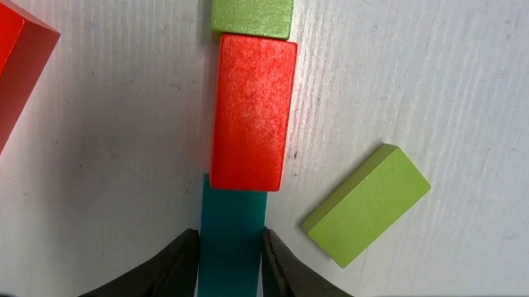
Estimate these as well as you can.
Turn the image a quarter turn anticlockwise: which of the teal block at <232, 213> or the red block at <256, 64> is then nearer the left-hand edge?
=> the red block
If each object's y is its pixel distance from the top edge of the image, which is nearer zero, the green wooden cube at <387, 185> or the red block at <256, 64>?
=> the red block
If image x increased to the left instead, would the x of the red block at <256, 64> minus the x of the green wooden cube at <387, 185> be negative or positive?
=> positive
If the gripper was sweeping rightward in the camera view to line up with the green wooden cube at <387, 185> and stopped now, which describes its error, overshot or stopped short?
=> stopped short
